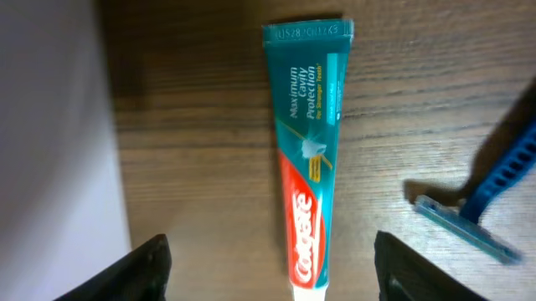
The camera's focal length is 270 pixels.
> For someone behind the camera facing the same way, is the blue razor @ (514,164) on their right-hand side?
yes
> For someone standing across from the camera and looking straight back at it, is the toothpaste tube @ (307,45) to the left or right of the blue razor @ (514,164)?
right
